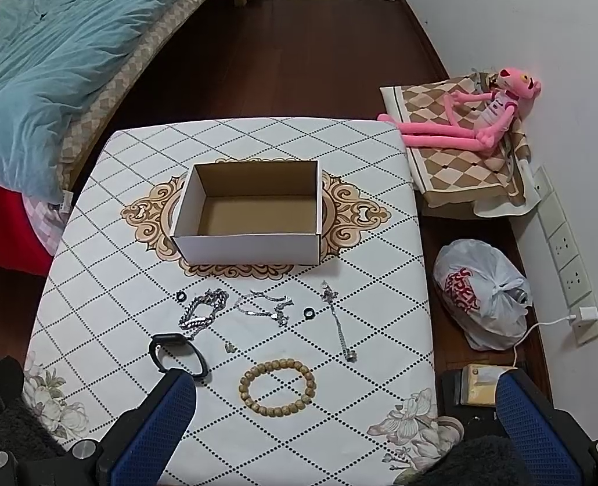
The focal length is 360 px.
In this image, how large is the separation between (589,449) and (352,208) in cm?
46.9

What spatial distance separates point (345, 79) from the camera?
1466 millimetres

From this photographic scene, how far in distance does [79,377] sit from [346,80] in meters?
1.476

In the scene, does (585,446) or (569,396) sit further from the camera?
(569,396)

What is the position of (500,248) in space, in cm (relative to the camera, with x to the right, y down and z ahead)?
(56.5, 0.8, 90.0)

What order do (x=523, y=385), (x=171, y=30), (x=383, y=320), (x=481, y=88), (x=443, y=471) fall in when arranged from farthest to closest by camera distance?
(x=171, y=30) > (x=481, y=88) > (x=383, y=320) > (x=443, y=471) > (x=523, y=385)

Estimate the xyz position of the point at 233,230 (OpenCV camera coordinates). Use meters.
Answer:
(-0.092, -0.018, 0.497)

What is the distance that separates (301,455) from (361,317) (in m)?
0.179

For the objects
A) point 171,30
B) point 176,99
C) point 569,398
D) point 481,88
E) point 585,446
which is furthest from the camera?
point 176,99

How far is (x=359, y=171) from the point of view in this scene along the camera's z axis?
1.801 ft

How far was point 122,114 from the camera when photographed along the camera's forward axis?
1.426 meters

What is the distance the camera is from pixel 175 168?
1.891 ft

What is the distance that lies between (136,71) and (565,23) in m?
1.117

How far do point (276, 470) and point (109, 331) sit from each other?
28.0 centimetres

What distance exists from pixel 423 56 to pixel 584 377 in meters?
1.653

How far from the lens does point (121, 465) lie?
63 millimetres

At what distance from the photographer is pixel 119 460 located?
0.211ft

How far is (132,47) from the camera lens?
2.778 ft

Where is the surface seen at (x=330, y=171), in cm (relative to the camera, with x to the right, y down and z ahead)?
(4.7, -11.2, 55.1)

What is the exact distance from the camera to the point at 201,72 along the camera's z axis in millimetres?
1563

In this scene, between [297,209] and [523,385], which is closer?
[523,385]

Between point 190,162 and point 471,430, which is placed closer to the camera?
point 190,162

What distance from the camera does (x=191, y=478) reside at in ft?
1.077
